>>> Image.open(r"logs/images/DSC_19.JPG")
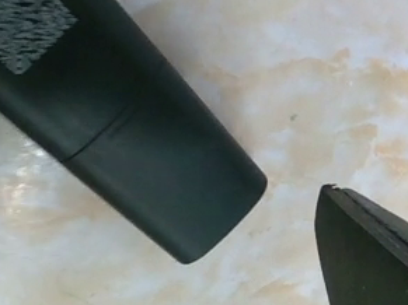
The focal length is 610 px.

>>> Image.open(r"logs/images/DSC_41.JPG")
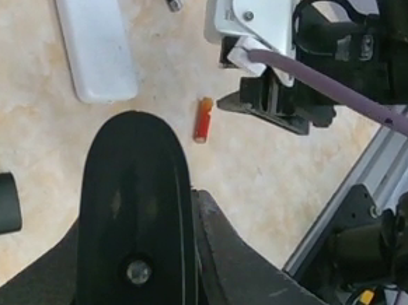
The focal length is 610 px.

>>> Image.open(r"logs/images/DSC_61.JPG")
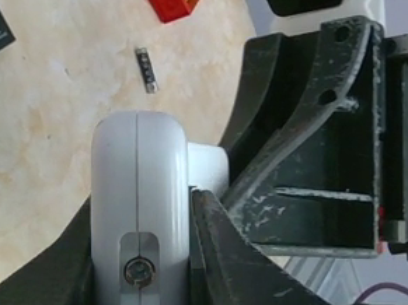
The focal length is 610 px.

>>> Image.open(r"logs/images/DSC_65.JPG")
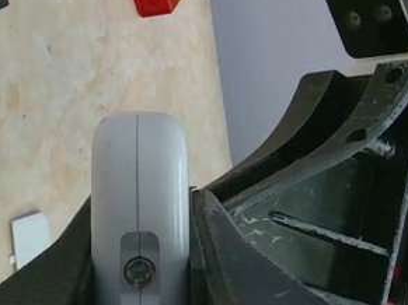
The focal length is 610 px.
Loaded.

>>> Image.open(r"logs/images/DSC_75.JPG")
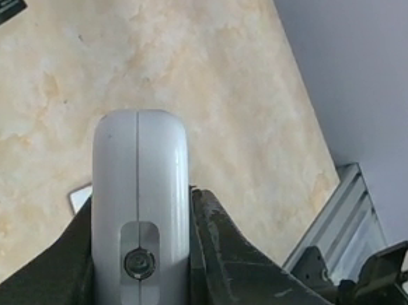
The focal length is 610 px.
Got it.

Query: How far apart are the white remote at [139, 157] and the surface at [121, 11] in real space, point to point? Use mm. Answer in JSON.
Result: {"value_mm": 444}
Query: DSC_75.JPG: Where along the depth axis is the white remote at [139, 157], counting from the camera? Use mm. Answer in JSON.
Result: {"value_mm": 104}
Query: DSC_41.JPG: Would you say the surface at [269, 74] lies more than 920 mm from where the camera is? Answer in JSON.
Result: {"value": false}
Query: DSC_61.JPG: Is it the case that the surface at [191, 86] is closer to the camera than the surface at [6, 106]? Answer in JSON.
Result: {"value": false}
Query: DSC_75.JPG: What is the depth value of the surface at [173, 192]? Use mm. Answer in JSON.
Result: {"value_mm": 103}
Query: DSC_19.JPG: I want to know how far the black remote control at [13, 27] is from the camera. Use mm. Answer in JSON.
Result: {"value_mm": 129}
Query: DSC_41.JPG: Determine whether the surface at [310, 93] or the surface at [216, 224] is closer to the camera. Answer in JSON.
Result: {"value": "surface at [216, 224]"}
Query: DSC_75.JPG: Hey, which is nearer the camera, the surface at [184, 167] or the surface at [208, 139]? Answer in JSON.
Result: {"value": "surface at [184, 167]"}
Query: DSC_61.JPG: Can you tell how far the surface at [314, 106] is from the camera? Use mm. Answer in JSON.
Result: {"value_mm": 244}
